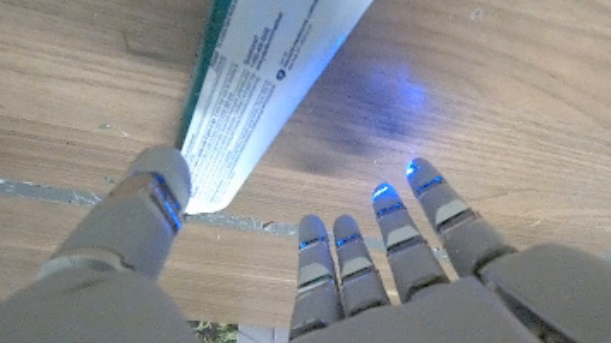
[INFO] closest to lens, the surface at (x=532, y=127) or the toothpaste tube located at (x=287, y=30): the toothpaste tube located at (x=287, y=30)
[INFO] the surface at (x=242, y=292) ↔ the toothpaste tube located at (x=287, y=30) distance: 0.314 m
[INFO] estimated depth of the surface at (x=120, y=102): 0.217 m
[INFO] sensor-to-surface at (x=526, y=153) distance: 0.212 m
[INFO] distance between the surface at (x=120, y=102) and the surface at (x=134, y=234): 0.143 m
